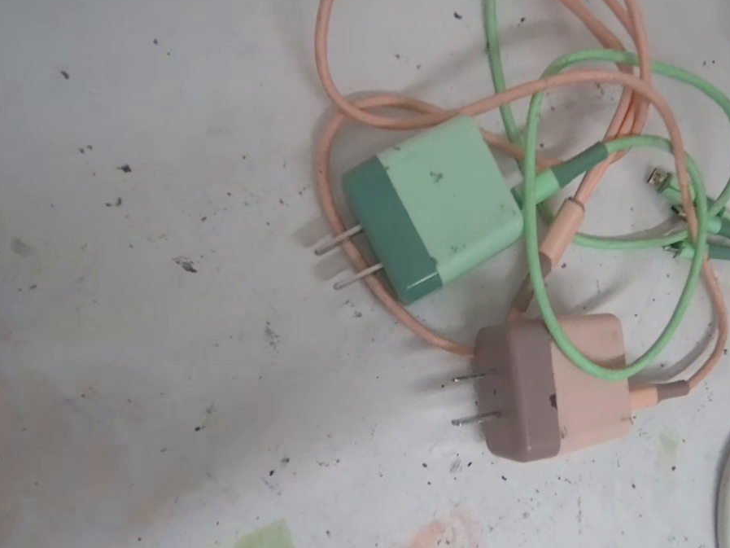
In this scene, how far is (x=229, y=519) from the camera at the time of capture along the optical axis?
169 mm

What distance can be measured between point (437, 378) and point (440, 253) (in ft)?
0.147

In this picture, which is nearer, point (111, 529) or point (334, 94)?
point (111, 529)

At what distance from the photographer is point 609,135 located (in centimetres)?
18.5

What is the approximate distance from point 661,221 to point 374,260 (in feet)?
0.409

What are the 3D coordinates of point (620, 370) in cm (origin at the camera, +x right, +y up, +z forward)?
(8.3, -2.9, 16.4)

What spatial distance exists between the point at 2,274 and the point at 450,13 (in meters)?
0.165

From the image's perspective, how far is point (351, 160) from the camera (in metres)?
0.200

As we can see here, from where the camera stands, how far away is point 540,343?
0.164 m

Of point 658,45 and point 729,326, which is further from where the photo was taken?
point 658,45

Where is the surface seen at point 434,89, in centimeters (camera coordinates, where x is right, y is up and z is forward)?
(2.8, 6.3, 21.2)

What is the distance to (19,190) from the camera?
7.21 inches

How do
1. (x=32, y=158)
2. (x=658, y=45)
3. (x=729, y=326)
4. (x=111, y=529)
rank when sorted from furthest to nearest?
(x=658, y=45) → (x=729, y=326) → (x=32, y=158) → (x=111, y=529)

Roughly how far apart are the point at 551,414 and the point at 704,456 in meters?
0.093

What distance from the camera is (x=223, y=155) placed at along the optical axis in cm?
19.4

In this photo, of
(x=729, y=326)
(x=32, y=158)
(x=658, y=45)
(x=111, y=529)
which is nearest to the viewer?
(x=111, y=529)

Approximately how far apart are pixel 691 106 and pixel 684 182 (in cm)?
6.3

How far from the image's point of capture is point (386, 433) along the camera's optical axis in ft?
0.594

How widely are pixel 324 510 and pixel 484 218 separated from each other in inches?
3.90

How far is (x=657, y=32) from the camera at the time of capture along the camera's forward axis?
0.236 m

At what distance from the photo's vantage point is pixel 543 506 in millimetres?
182

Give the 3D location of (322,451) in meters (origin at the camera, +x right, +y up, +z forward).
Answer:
(-0.012, -0.053, 0.177)
